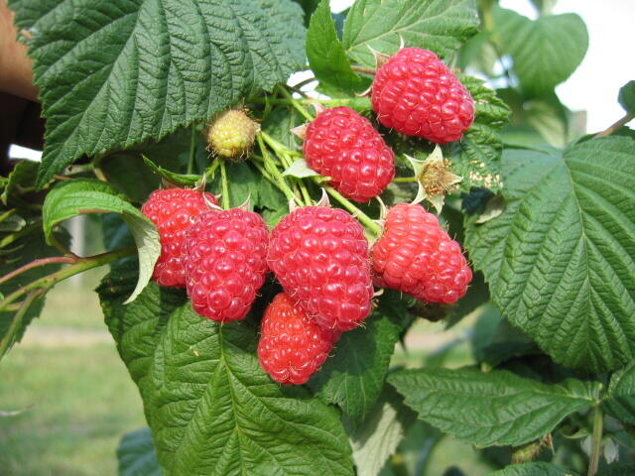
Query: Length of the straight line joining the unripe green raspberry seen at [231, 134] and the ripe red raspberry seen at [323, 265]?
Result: Straight-line distance, the unripe green raspberry seen at [231, 134] to the ripe red raspberry seen at [323, 265]: 3.8 cm.
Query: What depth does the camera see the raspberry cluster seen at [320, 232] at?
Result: The raspberry cluster seen at [320, 232] is at a depth of 18.3 cm.
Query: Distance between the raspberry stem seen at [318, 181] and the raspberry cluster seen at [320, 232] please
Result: The straight-line distance between the raspberry stem seen at [318, 181] and the raspberry cluster seen at [320, 232] is 2.0 cm.
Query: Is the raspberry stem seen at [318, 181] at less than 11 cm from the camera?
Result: No
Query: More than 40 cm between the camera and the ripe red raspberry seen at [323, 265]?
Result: No
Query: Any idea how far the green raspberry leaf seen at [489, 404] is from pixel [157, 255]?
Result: A straight line from the green raspberry leaf seen at [489, 404] to pixel [157, 255] would be 10.2 cm long.
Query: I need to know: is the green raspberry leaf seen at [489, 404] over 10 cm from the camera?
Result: Yes
